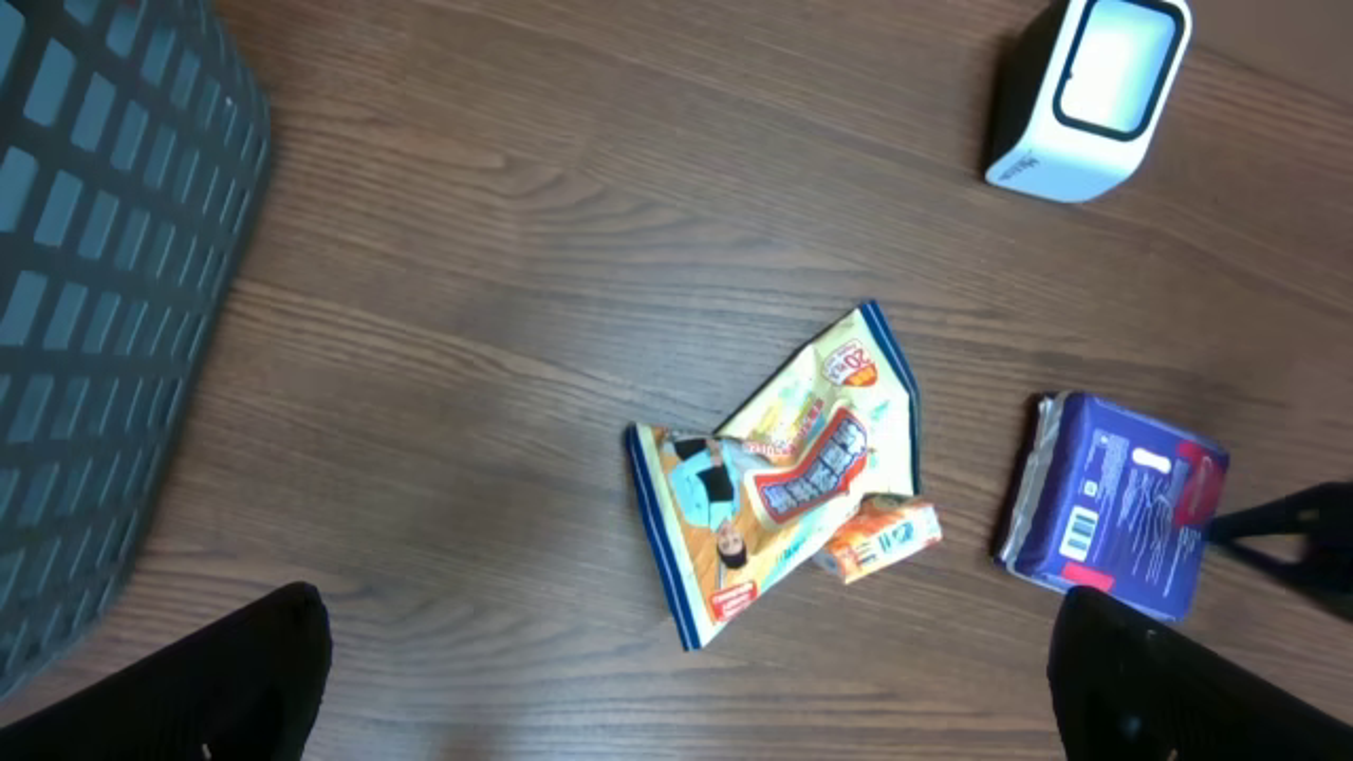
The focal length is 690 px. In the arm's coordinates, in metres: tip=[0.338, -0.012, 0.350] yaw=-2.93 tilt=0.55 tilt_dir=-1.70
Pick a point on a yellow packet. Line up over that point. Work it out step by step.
Yellow packet: pixel (753, 489)
Going straight down, the gripper lands at: (569, 463)
Error right in the picture ≈ 0.110 m
Error up in the picture ≈ -0.013 m
Picture right, in the arm's axes = (cos(yaw), sin(yaw)) = (cos(-2.93), sin(-2.93)) = (-0.978, -0.210)
Picture up, in the arm's axes = (-sin(yaw), cos(yaw)) = (0.210, -0.978)
Move = error right × picture right + error up × picture up = 0.110 × (-0.978, -0.210) + (-0.013) × (0.210, -0.978) = (-0.110, -0.010) m
Target = tip + move = (0.338, -0.012) + (-0.110, -0.010) = (0.228, -0.022) m
Distance to move = √((-0.110)² + (-0.010)²) = 0.110 m
Lined up before the move (within 0.02 m)? 0.110 ≥ 0.02, so no
